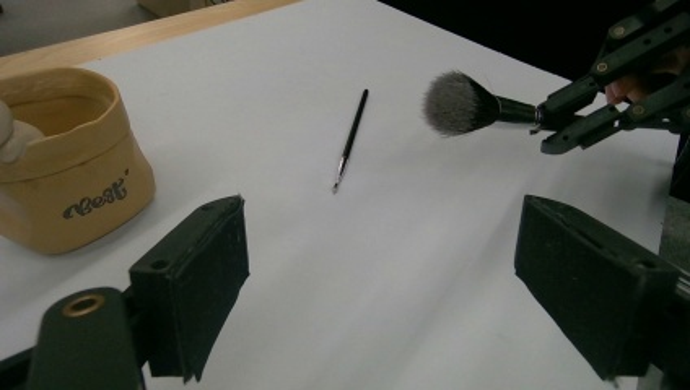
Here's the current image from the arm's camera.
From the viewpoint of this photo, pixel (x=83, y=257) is 20.9 centimeters away.
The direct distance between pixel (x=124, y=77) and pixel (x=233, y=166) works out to 16.6 centimeters.
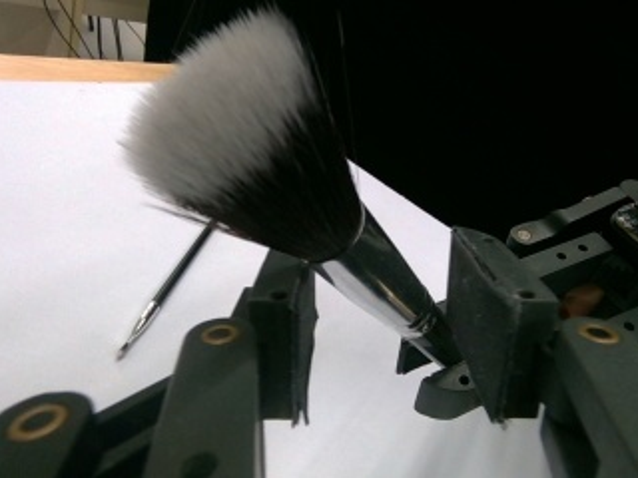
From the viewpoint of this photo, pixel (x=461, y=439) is 25.0 centimeters away.
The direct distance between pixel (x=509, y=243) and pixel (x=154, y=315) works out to 18.5 centimeters.
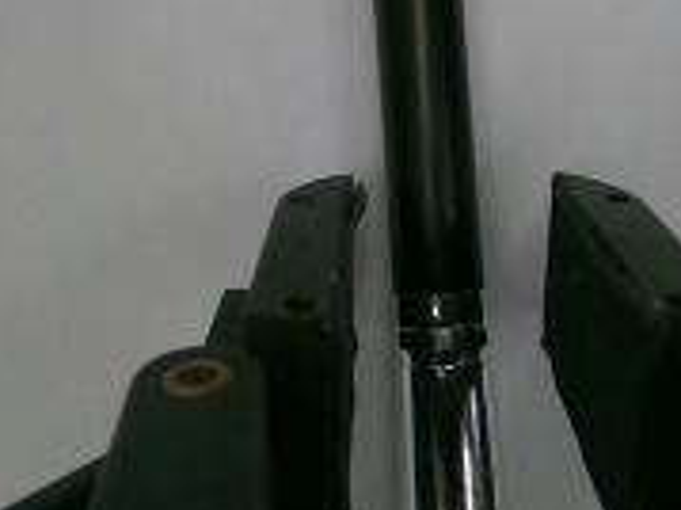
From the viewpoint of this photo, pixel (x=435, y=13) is 9.1 centimeters away.
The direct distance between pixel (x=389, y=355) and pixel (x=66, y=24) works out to 6.5 centimeters.
